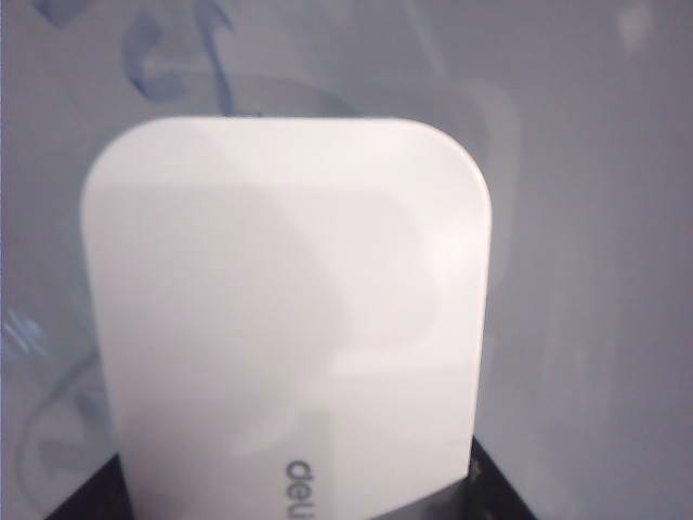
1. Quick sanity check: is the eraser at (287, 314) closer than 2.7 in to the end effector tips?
yes
